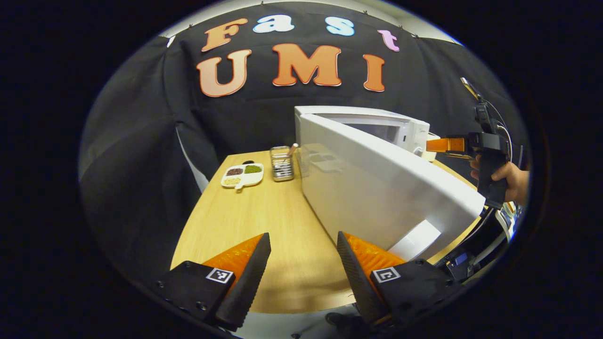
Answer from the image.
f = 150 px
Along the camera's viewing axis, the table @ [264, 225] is 0.352 m out.
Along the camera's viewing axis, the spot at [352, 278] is 0.080 m out.
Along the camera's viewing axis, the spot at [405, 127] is 0.367 m out.
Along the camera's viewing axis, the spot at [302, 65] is 0.595 m out.
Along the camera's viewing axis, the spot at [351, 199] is 0.196 m out.
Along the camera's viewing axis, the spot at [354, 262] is 0.085 m out.
